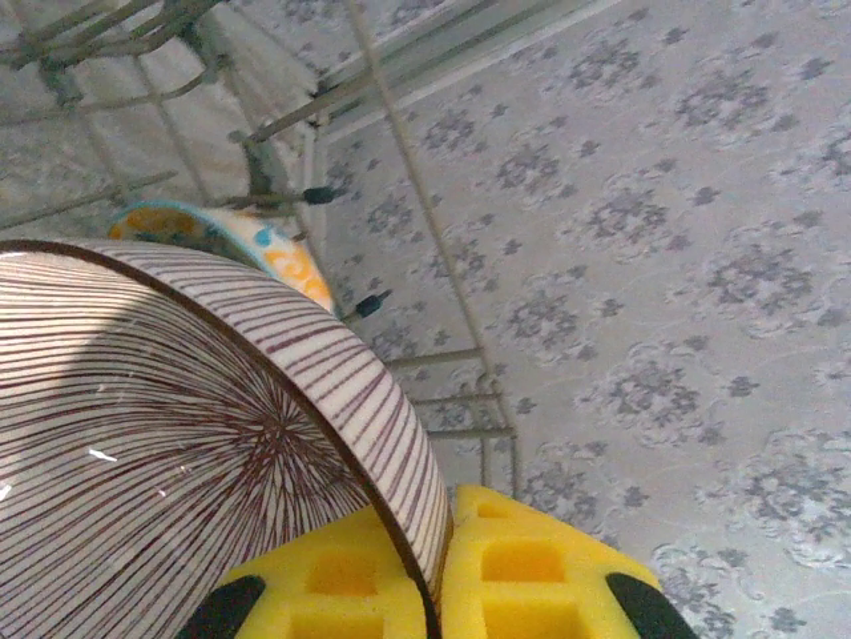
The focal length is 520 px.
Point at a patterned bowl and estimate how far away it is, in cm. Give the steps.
Pixel: (237, 236)
Edges: (129, 207), (318, 271)
Apparent size = sqrt((318 - 129)^2 + (271 - 207)^2) = 200 px
Actual size ≈ 7.7 cm
Distance from the camera = focal length * actual size / apparent size = 520 * 7.7 / 200 = 20.0 cm
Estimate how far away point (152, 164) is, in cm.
30.9
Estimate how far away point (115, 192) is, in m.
0.285
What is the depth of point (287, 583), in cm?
6.2
